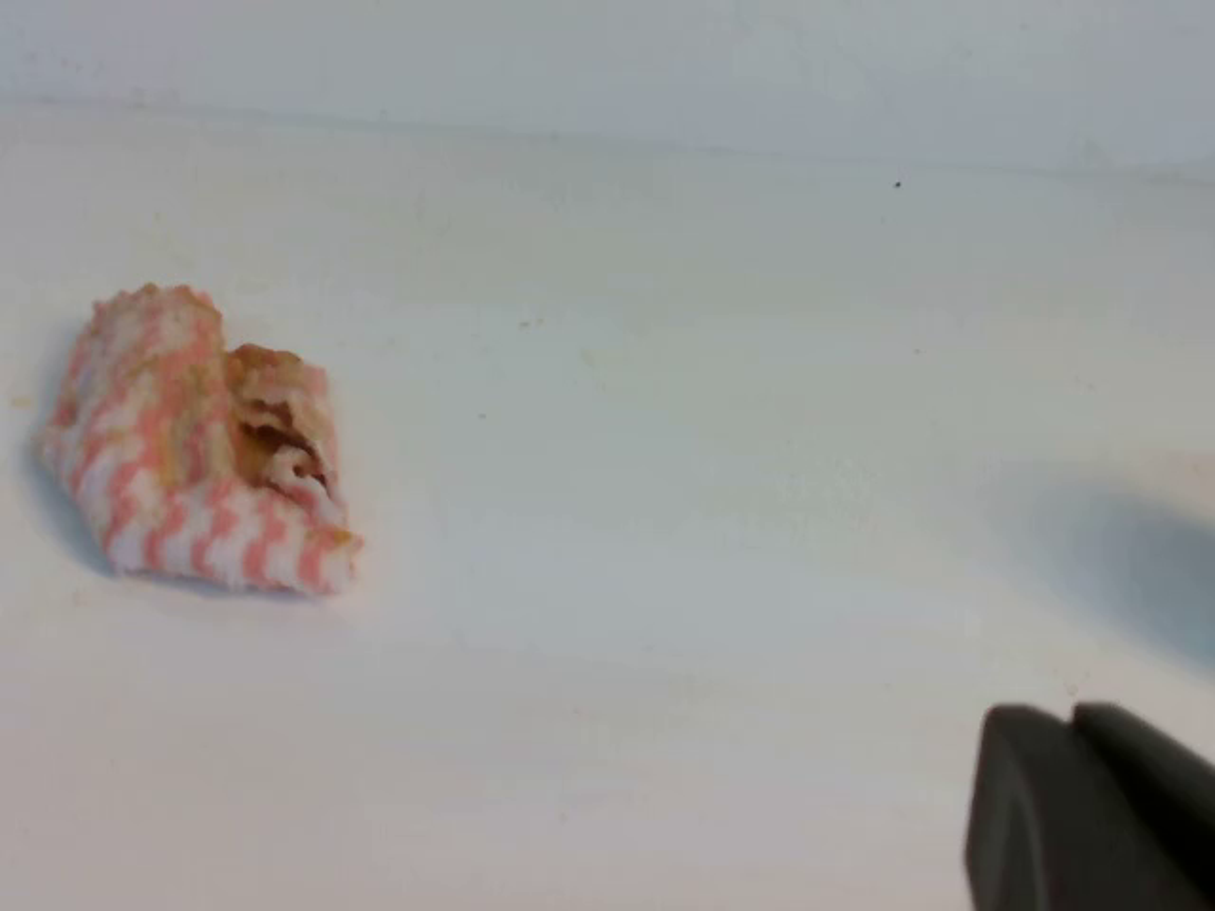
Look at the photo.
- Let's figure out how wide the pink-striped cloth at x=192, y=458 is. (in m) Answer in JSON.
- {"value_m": 0.094}
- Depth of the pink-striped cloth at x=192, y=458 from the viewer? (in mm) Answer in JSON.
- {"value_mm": 329}
